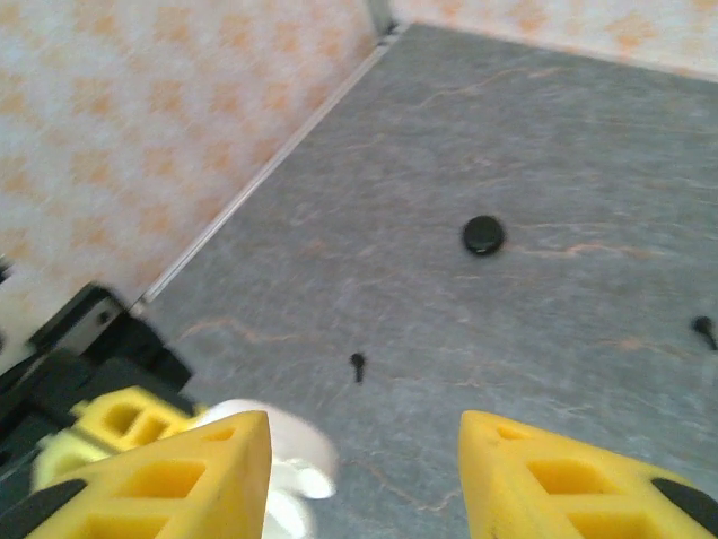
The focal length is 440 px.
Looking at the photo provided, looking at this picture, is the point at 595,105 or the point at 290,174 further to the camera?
the point at 290,174

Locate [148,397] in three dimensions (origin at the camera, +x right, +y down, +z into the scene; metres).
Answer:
(-0.077, 0.046, 0.161)

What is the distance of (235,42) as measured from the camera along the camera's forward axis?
0.661 metres

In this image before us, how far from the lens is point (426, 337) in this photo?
1.593 ft

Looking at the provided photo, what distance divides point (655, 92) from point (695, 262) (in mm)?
241

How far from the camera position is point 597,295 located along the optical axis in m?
0.443

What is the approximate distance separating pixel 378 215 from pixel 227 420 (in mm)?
518

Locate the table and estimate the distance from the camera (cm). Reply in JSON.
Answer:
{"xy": [584, 133], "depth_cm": 54.0}

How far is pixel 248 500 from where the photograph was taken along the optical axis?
78mm

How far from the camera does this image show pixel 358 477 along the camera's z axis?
440 millimetres

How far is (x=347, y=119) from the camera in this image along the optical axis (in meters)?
0.706

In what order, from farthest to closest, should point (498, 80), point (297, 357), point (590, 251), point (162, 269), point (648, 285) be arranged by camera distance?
point (162, 269)
point (498, 80)
point (297, 357)
point (590, 251)
point (648, 285)

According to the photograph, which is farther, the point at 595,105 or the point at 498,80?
the point at 498,80

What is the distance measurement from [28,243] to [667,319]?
0.762 metres

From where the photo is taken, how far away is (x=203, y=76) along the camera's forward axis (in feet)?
2.135

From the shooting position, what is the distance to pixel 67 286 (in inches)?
25.73

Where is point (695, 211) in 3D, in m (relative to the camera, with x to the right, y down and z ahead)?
(0.349, -0.060, 0.448)

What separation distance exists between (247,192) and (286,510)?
0.614 meters
